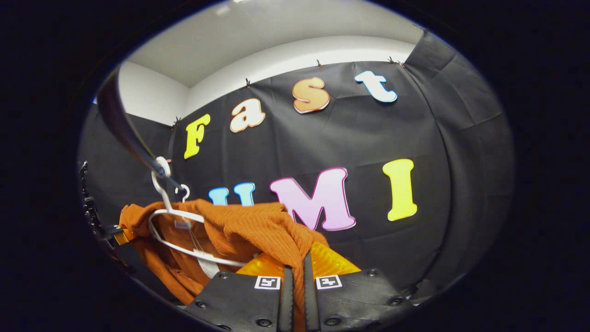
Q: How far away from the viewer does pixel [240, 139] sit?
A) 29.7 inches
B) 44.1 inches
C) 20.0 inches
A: A
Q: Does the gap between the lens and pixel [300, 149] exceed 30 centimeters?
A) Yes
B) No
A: A
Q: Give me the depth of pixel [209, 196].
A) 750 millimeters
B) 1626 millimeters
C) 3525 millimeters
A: A
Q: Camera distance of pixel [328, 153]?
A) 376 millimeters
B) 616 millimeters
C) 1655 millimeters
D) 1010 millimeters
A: B
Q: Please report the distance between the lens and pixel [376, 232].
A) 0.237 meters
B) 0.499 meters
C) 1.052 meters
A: B
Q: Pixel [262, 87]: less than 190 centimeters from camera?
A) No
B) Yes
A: B
